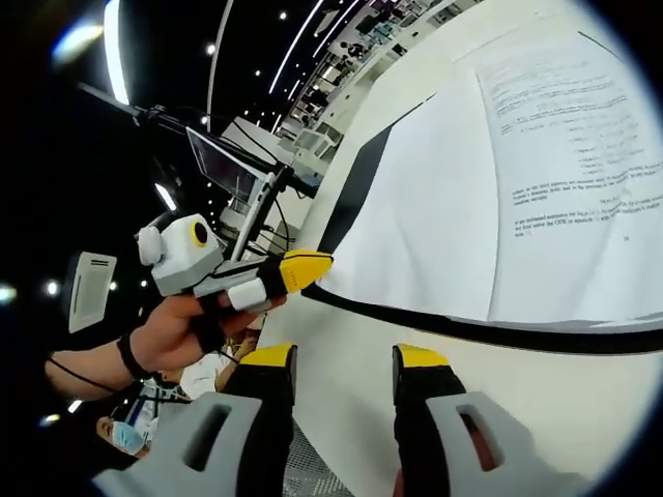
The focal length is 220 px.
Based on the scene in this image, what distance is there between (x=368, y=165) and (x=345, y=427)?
35.5cm

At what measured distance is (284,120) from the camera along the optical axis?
15.284 ft

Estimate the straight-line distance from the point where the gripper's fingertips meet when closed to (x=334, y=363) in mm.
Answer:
77

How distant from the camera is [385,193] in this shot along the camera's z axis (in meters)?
0.24

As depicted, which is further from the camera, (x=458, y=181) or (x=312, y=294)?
(x=312, y=294)

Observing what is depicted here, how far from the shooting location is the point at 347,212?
0.33 m

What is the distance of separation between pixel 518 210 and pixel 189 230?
0.26 meters

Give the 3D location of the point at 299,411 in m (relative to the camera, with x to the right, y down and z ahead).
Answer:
(-0.044, 0.175, 0.193)

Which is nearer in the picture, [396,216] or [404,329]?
[404,329]

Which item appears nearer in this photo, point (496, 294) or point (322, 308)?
point (496, 294)

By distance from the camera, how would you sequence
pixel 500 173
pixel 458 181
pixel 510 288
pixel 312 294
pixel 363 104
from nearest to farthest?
pixel 510 288 → pixel 500 173 → pixel 458 181 → pixel 312 294 → pixel 363 104

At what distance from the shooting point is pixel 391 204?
219mm

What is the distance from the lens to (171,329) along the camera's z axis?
0.524 feet

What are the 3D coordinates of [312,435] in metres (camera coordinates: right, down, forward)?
(-0.026, 0.176, 0.156)

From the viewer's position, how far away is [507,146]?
106 mm

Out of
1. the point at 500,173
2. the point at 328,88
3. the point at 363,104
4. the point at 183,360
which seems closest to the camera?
the point at 500,173

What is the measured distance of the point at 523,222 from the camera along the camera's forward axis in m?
0.09

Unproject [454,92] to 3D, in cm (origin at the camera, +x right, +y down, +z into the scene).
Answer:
(14.3, -20.2, 19.1)

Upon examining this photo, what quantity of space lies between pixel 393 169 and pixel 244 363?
0.26m

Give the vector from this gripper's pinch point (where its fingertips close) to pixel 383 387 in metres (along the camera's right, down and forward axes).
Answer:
(0.027, 0.031, 0.004)

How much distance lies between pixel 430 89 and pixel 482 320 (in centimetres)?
36.7

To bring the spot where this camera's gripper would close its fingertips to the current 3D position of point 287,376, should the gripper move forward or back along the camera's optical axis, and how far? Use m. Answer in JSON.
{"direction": "back", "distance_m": 0.048}

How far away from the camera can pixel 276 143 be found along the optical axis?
3970mm

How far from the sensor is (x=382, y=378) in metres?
0.14

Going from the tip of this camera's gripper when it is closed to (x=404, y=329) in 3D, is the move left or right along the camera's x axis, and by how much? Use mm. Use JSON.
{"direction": "right", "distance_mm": 41}

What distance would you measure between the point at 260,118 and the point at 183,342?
5814 millimetres

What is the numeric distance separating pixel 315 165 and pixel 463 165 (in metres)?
3.55
